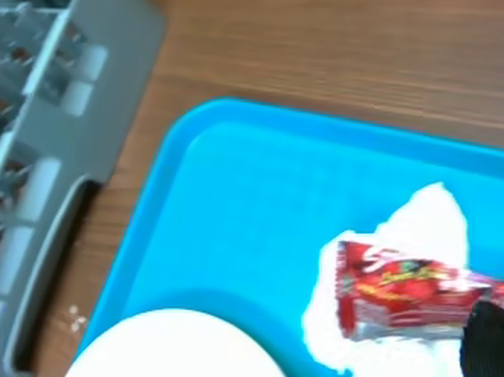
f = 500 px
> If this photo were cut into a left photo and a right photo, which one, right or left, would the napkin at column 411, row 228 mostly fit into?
right
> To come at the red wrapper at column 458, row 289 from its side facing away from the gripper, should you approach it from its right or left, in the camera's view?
right
